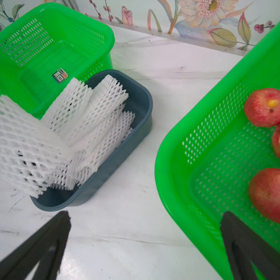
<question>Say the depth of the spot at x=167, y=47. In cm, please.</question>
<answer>40.6 centimetres.</answer>
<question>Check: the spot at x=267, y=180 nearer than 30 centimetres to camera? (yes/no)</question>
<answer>Yes.</answer>
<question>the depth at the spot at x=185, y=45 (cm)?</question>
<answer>Looks like 39.3 centimetres.</answer>
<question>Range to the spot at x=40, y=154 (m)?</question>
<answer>0.171 metres, roughly.</answer>
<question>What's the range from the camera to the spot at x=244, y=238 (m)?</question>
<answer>Estimated at 0.076 metres.</answer>
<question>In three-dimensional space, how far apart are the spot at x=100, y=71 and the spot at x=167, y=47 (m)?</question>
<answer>About 0.202 metres, straight-line.</answer>
